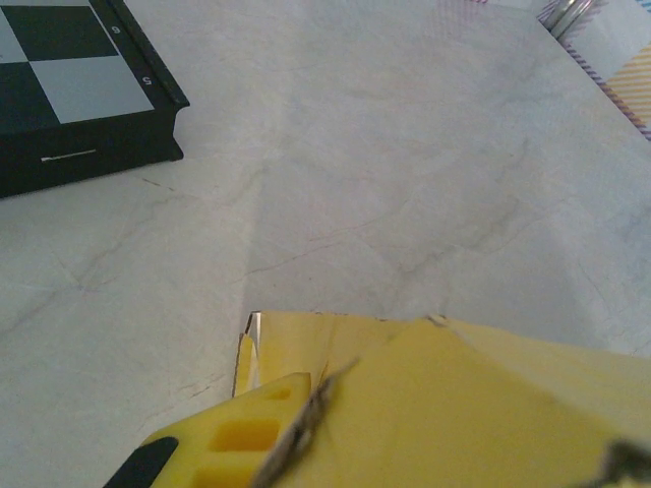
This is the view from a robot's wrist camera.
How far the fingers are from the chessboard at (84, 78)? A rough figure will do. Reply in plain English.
Straight-line range from the fingertips to the chessboard at (84, 78): 18 centimetres.
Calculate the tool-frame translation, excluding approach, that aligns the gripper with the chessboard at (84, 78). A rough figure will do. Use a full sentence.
To center the chessboard at (84, 78) on the tool axis, the gripper moves 11 centimetres to the left and 6 centimetres up.
